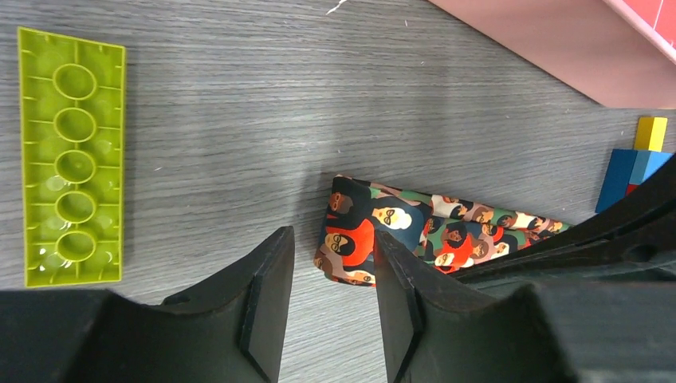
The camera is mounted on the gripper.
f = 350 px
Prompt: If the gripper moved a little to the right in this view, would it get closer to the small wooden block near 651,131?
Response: Yes.

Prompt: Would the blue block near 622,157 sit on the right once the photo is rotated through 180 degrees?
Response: No.

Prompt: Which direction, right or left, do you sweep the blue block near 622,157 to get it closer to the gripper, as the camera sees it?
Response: Left.

